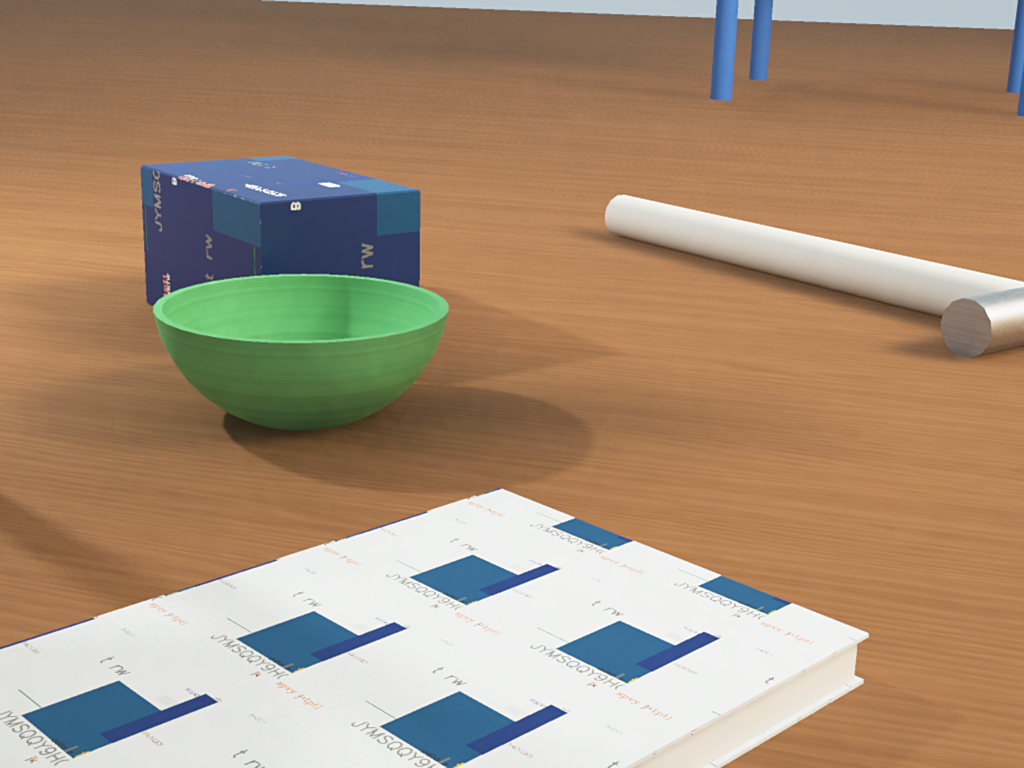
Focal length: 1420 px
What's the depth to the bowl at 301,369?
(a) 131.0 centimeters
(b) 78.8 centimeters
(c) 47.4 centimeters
c
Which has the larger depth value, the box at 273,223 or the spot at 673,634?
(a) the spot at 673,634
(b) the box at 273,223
b
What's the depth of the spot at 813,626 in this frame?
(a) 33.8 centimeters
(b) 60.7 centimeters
a
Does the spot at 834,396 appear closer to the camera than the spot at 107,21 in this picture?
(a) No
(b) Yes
b
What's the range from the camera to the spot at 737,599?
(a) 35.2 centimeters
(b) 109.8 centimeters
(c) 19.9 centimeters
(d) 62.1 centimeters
a
